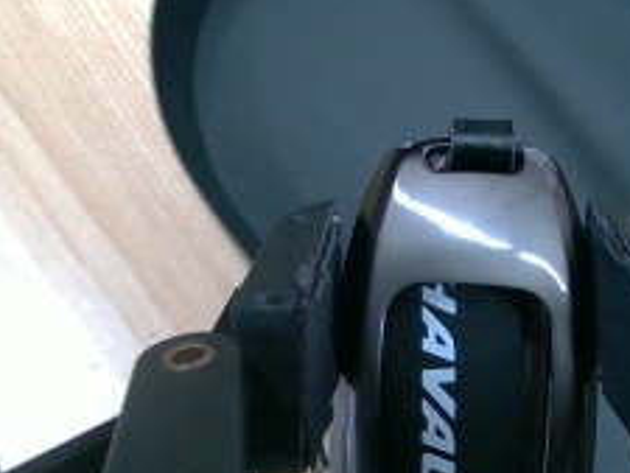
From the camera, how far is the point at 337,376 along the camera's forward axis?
0.291ft

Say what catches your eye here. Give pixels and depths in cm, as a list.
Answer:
- car key fob [463,342]: 7.9 cm
- dark oval tray [281,60]: 19.7 cm

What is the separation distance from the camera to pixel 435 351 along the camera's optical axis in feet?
0.26

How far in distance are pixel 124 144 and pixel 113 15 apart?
1.77 inches

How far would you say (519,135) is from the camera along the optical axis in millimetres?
178

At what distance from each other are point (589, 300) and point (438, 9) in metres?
0.14

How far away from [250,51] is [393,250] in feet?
0.45

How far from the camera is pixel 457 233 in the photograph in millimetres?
81

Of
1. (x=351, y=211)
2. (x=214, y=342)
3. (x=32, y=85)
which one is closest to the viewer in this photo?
(x=214, y=342)

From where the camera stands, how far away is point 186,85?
0.20 metres

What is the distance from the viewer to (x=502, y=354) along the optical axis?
78 millimetres

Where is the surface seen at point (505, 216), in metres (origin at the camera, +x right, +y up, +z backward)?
(0.026, 0.003, -0.082)

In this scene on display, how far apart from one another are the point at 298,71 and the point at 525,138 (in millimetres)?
75

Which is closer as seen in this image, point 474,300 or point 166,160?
point 474,300

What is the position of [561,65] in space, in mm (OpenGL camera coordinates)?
(76, 53, -178)

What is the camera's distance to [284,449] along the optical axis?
76 mm

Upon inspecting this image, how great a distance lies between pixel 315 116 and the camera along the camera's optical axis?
0.630ft

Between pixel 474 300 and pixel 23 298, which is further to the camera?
pixel 23 298
